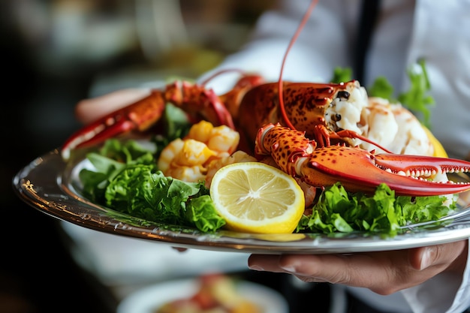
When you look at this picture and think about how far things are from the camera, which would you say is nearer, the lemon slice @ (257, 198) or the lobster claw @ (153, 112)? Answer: The lemon slice.
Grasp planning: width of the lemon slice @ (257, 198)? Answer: 0.059 meters.
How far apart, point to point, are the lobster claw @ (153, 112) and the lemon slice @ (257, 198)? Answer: 0.196 meters.
